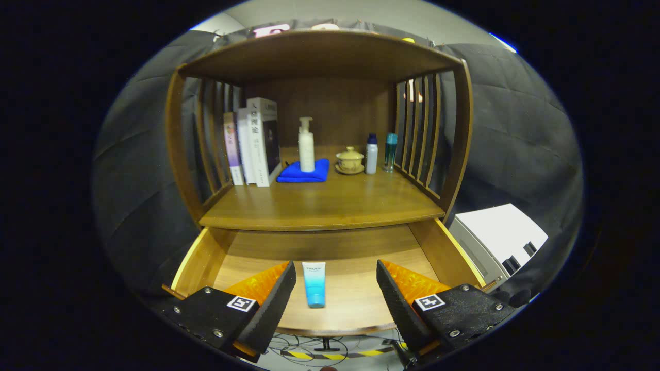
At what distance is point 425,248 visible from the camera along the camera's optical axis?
331 millimetres

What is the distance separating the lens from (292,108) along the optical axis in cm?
48.2

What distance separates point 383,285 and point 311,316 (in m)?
0.204

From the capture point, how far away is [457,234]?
451 millimetres

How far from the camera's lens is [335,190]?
41.1cm

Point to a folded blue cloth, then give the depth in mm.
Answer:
(304, 177), 452 mm

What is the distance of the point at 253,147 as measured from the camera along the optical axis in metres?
0.372

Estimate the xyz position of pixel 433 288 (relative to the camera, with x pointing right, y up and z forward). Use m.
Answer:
(0.067, -0.074, 0.080)

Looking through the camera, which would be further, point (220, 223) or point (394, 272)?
point (220, 223)

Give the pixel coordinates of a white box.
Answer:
(497, 237)

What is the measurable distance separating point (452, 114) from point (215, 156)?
1.217 m

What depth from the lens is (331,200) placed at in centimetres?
36.6

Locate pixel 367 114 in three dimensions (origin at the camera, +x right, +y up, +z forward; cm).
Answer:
(11.6, 30.5, 51.4)

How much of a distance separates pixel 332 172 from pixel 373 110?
29.2 centimetres

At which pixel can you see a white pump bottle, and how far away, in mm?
[306, 145], 454 mm

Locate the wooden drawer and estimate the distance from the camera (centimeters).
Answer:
(433, 250), 29.8 centimeters

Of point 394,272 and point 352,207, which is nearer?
point 394,272

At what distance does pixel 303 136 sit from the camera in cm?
44.2

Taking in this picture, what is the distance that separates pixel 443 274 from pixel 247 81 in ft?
2.526

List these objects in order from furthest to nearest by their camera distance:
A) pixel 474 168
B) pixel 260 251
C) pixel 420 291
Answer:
1. pixel 474 168
2. pixel 260 251
3. pixel 420 291

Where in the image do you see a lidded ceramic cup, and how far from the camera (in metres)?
(349, 160), 0.472 metres

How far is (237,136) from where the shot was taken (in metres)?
0.370
